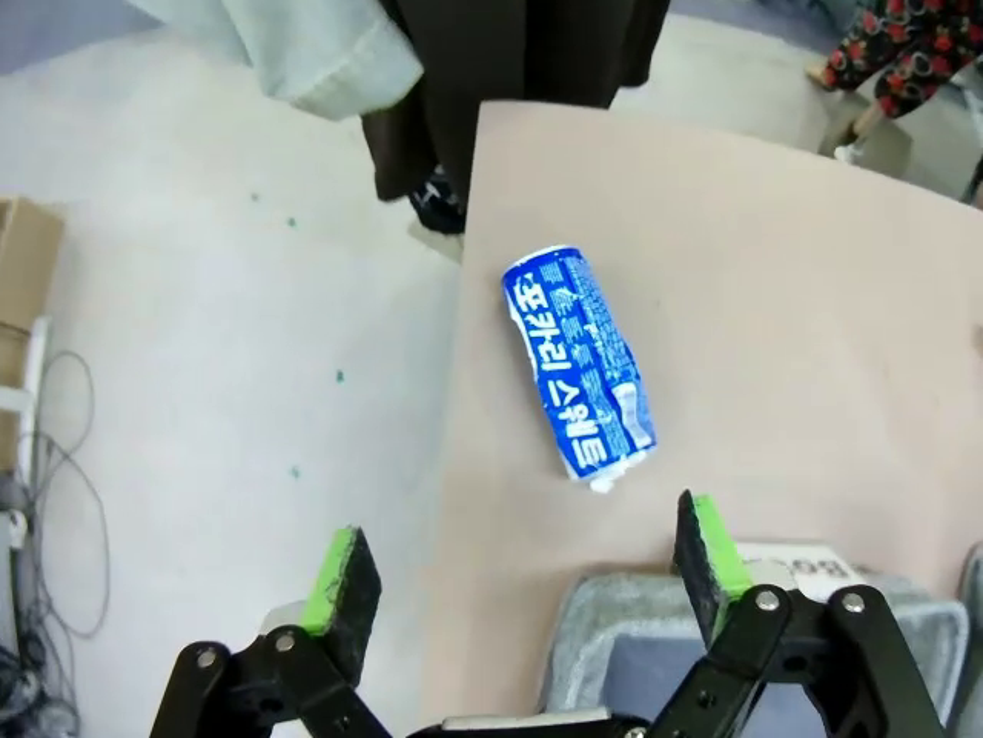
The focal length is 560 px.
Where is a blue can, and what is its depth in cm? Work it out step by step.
Location: (582, 368)
Edges: (541, 252), (621, 472)
Span in the image = √((621 − 541)² + (472 − 252)²) = 234 px
Real span ≈ 13.0 cm
Distance = focal length × real span ÷ span in the image = 560 × 13.0 ÷ 234 = 31.1 cm
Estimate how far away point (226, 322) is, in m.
1.242
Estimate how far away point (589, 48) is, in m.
0.459
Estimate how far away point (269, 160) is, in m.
1.297
